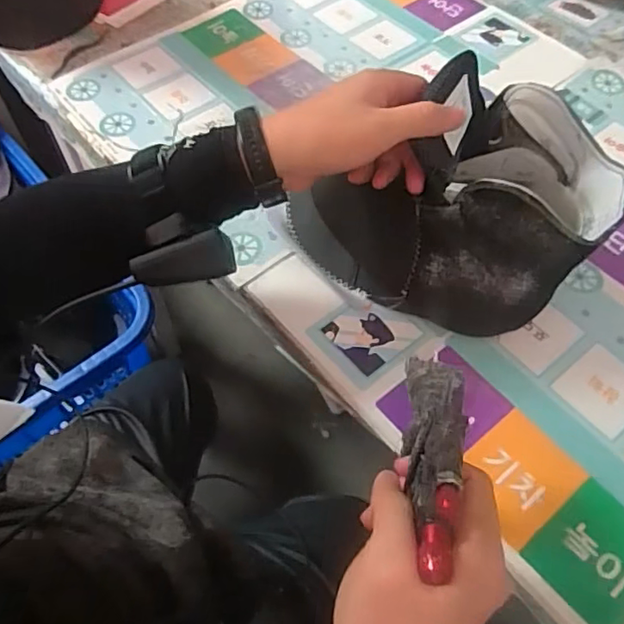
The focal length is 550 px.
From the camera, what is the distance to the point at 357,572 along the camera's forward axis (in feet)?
0.84

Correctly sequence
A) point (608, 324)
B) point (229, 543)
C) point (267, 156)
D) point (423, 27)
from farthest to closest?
1. point (423, 27)
2. point (229, 543)
3. point (608, 324)
4. point (267, 156)

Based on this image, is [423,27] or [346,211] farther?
[423,27]

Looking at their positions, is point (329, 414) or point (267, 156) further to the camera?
point (329, 414)

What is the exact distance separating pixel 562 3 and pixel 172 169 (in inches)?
27.27

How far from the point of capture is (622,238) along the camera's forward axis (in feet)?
1.80

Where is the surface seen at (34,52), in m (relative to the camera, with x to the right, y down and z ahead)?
(-0.360, -0.336, 0.719)

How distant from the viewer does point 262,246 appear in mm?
532

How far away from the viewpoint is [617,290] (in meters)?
0.52

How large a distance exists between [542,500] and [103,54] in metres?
0.70

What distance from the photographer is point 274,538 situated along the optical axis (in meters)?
0.69

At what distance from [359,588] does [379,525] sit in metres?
0.03

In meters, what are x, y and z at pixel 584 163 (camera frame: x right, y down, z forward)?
(0.220, -0.119, 0.461)

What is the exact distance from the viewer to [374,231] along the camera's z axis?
0.47 metres

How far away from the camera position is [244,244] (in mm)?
534

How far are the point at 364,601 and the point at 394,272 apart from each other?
0.924 ft

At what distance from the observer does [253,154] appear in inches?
14.81

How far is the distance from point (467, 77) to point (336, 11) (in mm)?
427

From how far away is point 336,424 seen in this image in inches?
49.32

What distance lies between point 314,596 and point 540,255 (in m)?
0.45

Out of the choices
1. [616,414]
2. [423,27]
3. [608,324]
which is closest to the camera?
[616,414]

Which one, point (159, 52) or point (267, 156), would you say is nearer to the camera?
point (267, 156)

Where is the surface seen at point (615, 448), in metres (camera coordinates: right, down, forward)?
(0.233, 0.106, 0.430)
